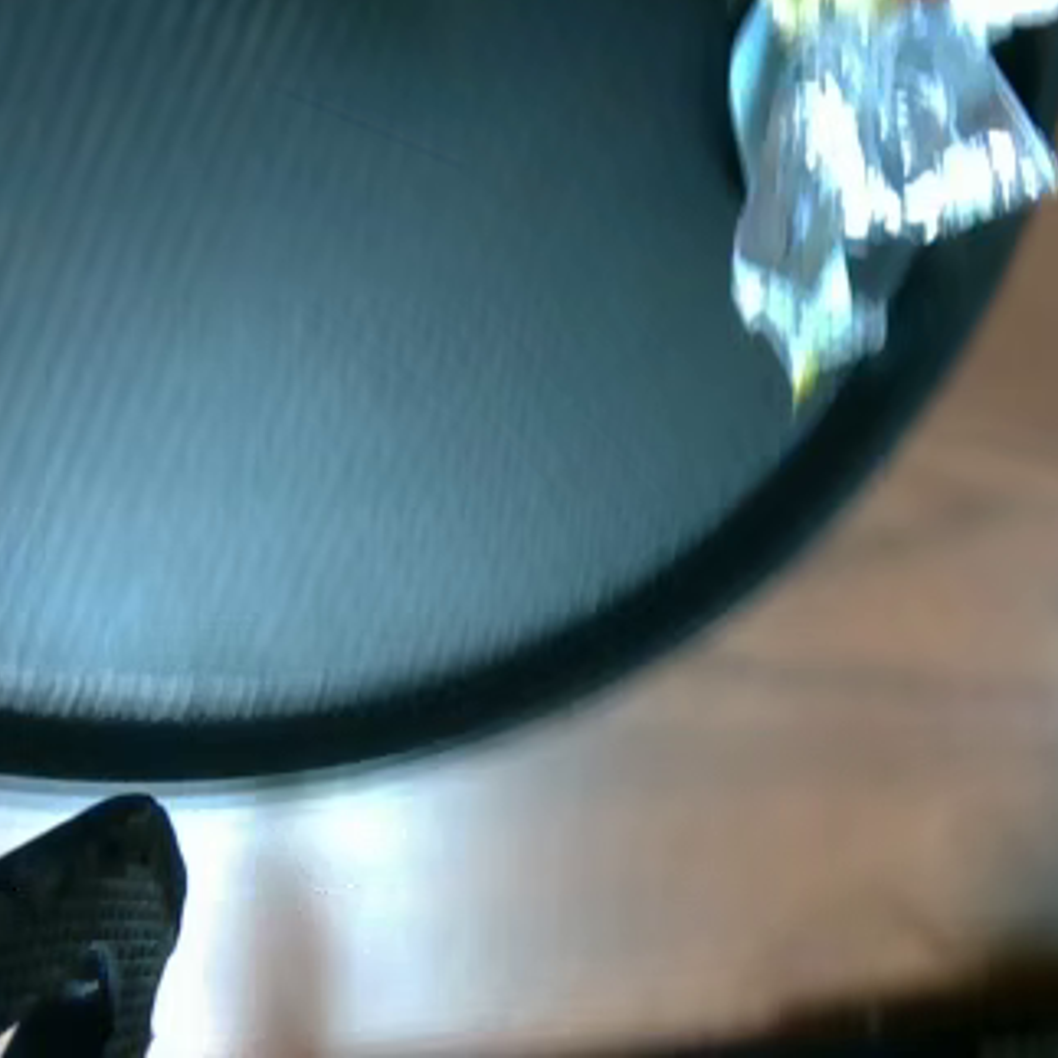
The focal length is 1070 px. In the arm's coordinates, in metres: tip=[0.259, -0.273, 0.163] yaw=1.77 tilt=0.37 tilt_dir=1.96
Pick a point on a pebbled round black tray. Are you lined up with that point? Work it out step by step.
Pebbled round black tray: at (221, 437)
Spot straight below the gripper: (416, 356)
Error right in the picture ≈ -0.043 m
Error up in the picture ≈ -0.015 m
Picture right, in the arm's axes = (cos(yaw), sin(yaw)) = (cos(1.77), sin(1.77)) = (-0.198, 0.980)
Picture up, in the arm's axes = (-sin(yaw), cos(yaw)) = (-0.980, -0.198)
Move = error right · picture right + error up · picture up = -0.043 · (-0.198, 0.980) + (-0.015) · (-0.980, -0.198) = (0.023, -0.039) m
Target = tip + move = (0.259, -0.273) + (0.023, -0.039) = (0.282, -0.312) m
Distance to move = √(0.023² + (-0.039)²) = 0.045 m
Lined up (within 0.02 m)? 0.045 ≥ 0.02, so no
